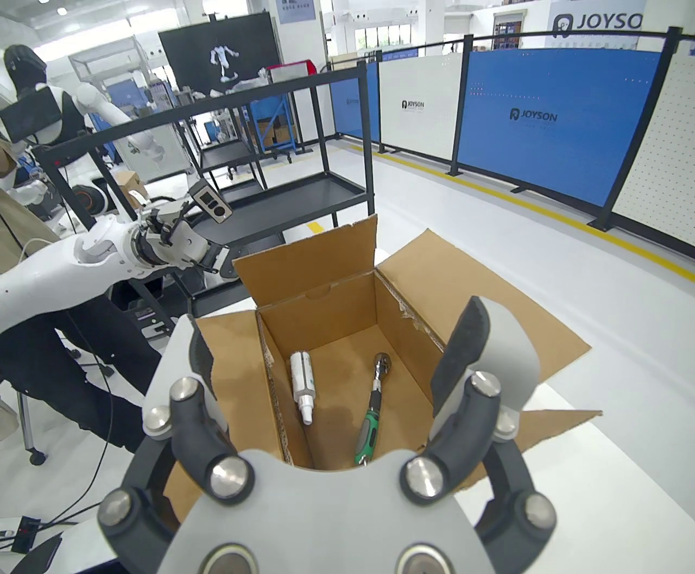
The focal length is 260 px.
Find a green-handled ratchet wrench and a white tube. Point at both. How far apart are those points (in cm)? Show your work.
Green-handled ratchet wrench: at (371, 409), depth ≈ 41.9 cm
White tube: at (302, 385), depth ≈ 44.5 cm
Offset across the image ≈ 11.9 cm
Depth offset = 44.5 − 41.9 = 2.6 cm
Total distance = √(offset across the image² + depth offset²) = √(11.9² + 2.6²) = 12.2 cm
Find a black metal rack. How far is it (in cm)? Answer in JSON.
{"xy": [303, 189], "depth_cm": 99.8}
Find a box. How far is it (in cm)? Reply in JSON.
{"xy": [347, 304], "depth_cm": 52.4}
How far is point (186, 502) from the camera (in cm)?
22.4
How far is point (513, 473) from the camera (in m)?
0.067
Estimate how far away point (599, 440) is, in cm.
35.3
